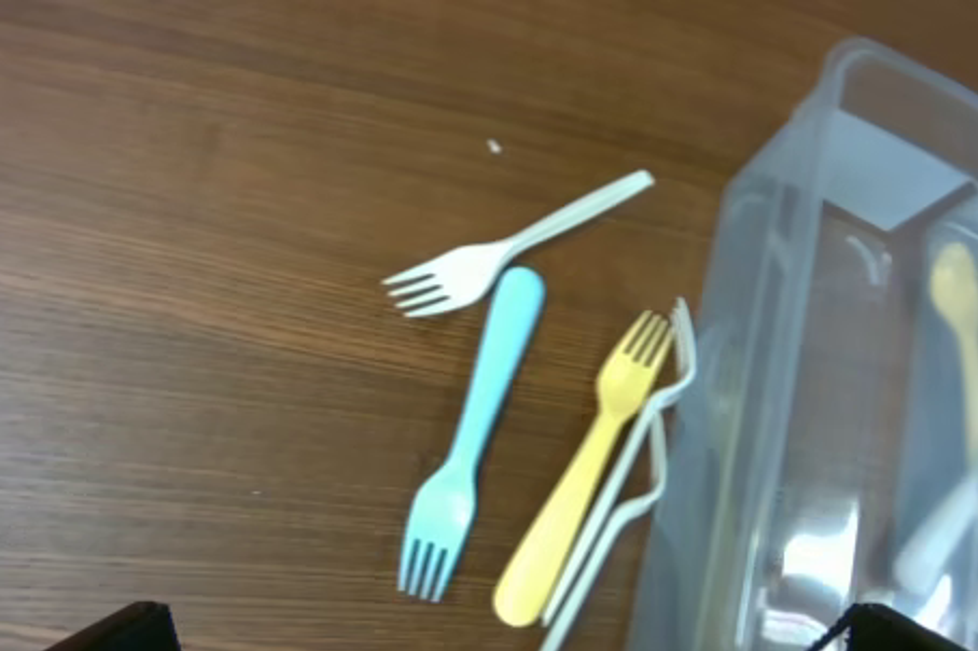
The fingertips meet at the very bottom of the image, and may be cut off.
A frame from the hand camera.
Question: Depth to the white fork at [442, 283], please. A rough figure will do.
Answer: 13 inches

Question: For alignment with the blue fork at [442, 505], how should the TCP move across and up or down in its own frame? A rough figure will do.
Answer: 1 inch left, 4 inches down

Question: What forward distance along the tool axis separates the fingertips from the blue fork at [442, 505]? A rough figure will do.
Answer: 7 inches

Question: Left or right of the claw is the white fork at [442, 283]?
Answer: left

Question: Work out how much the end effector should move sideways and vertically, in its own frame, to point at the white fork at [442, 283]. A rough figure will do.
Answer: 1 inch left, 1 inch down

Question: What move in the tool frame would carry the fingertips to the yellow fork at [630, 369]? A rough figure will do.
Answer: 2 inches right, 3 inches down, 9 inches forward

